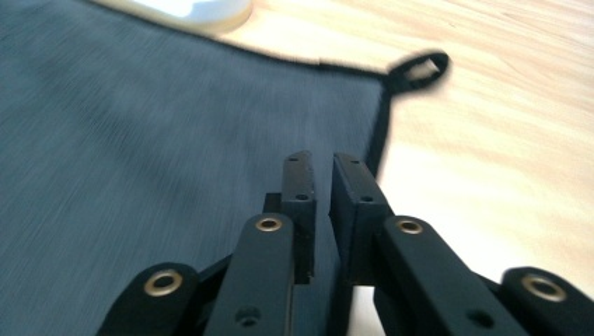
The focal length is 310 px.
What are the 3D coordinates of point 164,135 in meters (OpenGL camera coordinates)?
(-0.065, 0.016, -0.150)

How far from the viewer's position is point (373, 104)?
176 millimetres

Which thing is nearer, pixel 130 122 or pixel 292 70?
pixel 130 122

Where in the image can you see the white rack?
(196, 11)

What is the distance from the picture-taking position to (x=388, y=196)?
0.146 meters

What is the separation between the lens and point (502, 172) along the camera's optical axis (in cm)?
15.8

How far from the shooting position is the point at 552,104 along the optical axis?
7.34 inches

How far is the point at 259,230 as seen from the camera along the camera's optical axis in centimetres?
6.9

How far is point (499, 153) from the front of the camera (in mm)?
164

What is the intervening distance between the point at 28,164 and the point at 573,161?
0.269 metres

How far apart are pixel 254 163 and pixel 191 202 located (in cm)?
3.4

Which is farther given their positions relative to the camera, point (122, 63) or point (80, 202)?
point (122, 63)

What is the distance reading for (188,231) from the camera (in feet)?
0.367

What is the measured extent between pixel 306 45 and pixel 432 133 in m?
0.098

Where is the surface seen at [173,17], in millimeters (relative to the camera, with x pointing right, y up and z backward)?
(-77, 94, -189)

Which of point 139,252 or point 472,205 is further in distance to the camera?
point 472,205

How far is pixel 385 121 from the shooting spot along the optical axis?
0.170m

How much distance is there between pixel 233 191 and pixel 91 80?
114 mm
